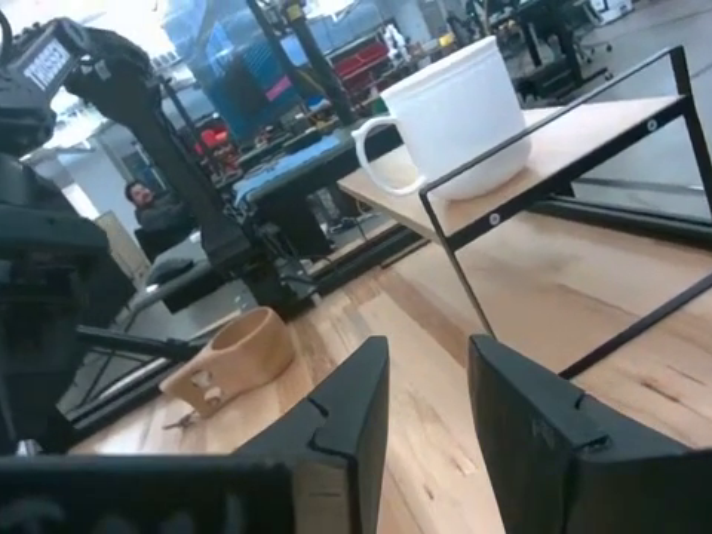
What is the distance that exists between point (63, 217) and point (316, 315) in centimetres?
43.7

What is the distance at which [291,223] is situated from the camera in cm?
105.6

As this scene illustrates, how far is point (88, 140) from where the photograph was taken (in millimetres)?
3678

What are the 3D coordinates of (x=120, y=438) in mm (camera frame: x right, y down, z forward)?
(-309, 225, 645)

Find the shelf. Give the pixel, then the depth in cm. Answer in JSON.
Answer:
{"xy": [602, 125], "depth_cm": 34.3}

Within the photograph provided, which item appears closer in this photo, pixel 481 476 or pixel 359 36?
pixel 481 476

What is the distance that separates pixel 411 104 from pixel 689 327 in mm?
254

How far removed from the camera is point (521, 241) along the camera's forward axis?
578mm

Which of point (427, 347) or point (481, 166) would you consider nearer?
point (481, 166)

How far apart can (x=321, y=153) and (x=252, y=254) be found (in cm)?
44.9

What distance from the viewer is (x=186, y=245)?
1.27 metres

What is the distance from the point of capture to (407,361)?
1.556ft

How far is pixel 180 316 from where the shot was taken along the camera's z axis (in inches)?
40.60

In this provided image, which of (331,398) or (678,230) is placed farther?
(678,230)

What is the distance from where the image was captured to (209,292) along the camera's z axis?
1078 millimetres

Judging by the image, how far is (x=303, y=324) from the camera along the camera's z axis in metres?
0.69

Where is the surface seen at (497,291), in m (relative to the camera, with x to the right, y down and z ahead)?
(0.151, 0.026, 0.505)

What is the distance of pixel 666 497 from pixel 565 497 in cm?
2.1
